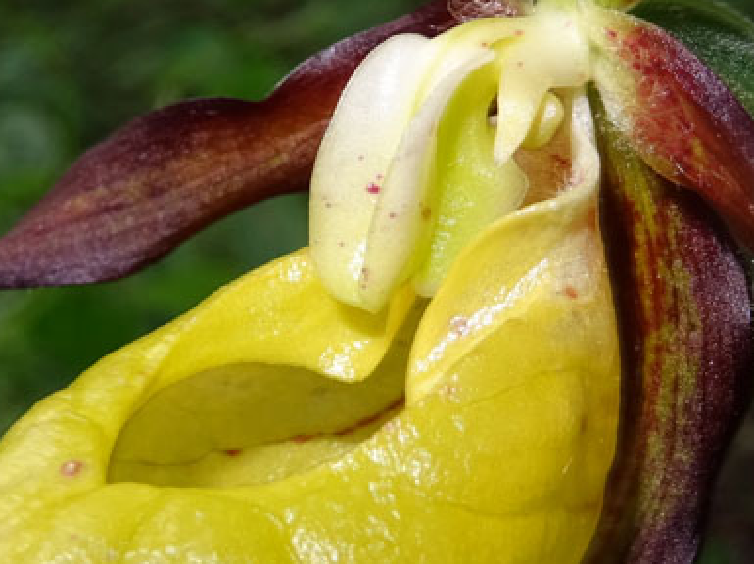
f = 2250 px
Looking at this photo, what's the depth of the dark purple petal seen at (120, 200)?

Somewhere near 9.7 cm.

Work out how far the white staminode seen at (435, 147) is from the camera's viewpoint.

I'd say 8.7 cm.

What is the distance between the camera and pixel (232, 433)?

Its depth is about 9.1 cm.

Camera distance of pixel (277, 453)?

9.1 cm.

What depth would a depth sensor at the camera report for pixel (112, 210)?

The depth is 9.7 cm.

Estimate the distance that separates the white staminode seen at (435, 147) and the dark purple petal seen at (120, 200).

1.7 cm

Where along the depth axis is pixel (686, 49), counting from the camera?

Around 8.6 cm.

